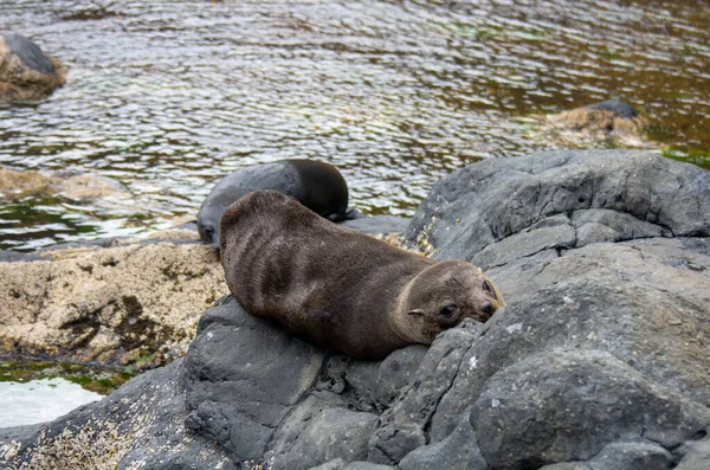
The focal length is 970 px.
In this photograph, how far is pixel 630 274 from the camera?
4.60 meters

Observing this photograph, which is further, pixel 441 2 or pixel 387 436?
pixel 441 2

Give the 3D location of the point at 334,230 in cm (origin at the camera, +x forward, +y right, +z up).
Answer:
(611, -13, 3)

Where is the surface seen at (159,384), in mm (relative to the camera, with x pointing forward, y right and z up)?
(5980, -1203, -916)

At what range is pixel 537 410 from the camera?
142 inches

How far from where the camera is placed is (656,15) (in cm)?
1970

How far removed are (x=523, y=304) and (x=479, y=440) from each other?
2.15ft

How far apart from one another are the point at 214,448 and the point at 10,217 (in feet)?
21.6

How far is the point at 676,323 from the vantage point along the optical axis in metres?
3.93

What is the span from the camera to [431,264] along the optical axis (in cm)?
582

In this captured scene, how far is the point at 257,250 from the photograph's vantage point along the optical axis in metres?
6.16

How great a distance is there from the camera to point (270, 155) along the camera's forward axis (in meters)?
13.0

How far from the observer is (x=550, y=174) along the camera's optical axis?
21.5 feet

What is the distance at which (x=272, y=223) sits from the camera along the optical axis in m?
6.23

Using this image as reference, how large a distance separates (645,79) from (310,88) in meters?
5.65

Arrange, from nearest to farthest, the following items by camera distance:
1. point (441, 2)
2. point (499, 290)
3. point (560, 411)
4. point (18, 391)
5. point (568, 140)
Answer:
point (560, 411) → point (499, 290) → point (18, 391) → point (568, 140) → point (441, 2)

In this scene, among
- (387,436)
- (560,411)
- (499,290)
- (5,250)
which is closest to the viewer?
(560,411)

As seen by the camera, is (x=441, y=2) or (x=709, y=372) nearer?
(x=709, y=372)

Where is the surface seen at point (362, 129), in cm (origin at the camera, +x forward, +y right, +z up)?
(1402, 11, 152)

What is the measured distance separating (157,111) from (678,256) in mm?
10741

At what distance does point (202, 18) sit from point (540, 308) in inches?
634

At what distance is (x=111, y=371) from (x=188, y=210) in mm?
3881
